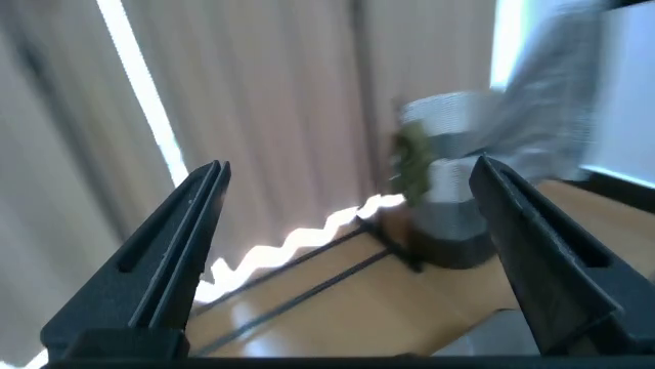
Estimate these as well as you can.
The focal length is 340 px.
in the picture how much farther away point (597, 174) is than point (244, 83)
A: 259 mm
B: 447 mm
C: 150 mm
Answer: A
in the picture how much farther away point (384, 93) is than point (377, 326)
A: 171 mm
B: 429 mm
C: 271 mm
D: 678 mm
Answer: C
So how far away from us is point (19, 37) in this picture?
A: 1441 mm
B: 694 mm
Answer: B
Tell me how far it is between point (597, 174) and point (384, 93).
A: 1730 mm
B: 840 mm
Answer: B
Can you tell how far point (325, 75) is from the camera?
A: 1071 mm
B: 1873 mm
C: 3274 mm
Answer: A
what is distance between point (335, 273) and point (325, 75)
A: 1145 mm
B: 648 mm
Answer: B
